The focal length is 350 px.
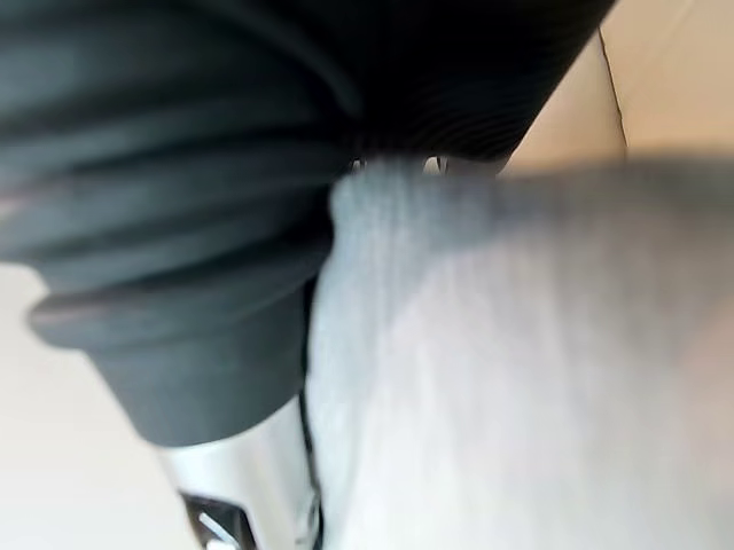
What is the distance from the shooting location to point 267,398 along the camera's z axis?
60 millimetres

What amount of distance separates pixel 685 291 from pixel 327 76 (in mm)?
70

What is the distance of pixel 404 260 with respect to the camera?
0.063 m

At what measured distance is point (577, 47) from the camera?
7.6cm

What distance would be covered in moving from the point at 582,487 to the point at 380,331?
0.128ft

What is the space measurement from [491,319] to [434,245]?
1.7 centimetres

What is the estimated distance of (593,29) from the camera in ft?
0.255

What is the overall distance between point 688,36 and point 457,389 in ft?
1.781

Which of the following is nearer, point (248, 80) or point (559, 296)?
point (248, 80)

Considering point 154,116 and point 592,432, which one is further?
point 592,432

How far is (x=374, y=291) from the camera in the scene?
0.208 feet

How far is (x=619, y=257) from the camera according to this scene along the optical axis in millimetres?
64

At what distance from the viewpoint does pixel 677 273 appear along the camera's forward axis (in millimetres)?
63

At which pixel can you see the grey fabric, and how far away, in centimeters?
[515,378], 5.9 centimeters

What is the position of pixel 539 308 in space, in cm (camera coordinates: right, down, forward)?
(3.2, 0.3, 6.2)

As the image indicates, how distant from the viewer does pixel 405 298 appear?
2.48 inches

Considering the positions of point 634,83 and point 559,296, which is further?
point 634,83

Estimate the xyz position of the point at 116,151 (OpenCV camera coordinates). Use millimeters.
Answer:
(-25, -14, 36)
